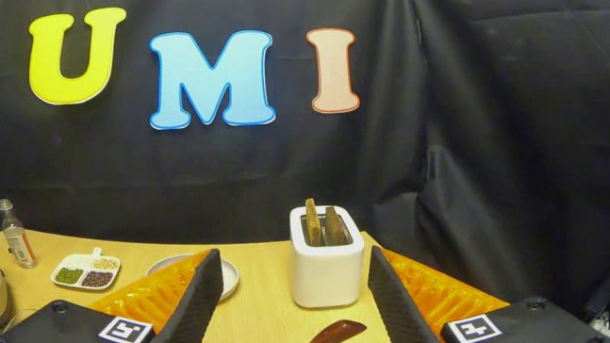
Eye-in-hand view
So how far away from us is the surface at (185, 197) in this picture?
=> 85.1 centimetres
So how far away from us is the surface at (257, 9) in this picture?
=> 80.9 centimetres
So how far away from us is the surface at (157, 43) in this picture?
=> 72.6 centimetres
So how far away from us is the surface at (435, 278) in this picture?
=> 11.5 centimetres
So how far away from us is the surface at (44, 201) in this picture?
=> 68.4 centimetres
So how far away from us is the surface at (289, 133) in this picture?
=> 91.8 centimetres
